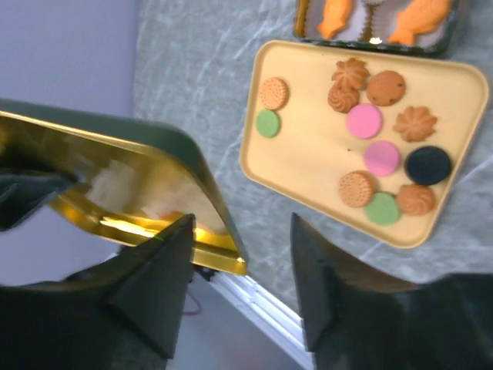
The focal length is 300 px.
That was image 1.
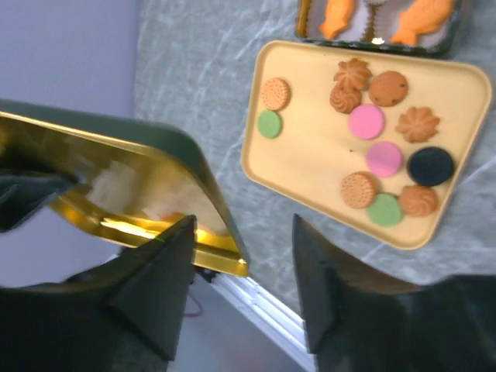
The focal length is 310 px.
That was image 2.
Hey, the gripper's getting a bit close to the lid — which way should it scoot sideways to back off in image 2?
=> Right.
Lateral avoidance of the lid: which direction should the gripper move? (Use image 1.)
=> Right.
